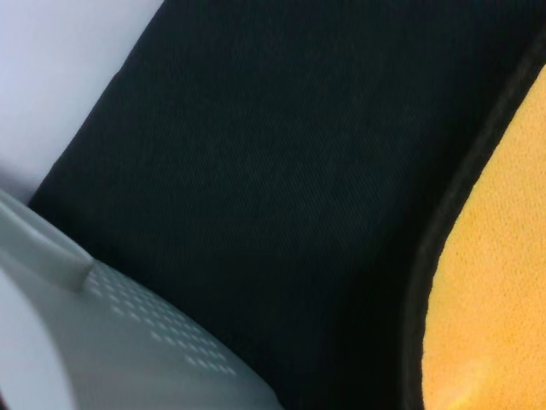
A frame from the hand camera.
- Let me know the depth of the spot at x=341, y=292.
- about 0.236 m
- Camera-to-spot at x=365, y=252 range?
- about 0.237 m
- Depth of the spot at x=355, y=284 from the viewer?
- about 0.236 m
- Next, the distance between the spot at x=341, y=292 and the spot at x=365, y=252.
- about 0.021 m
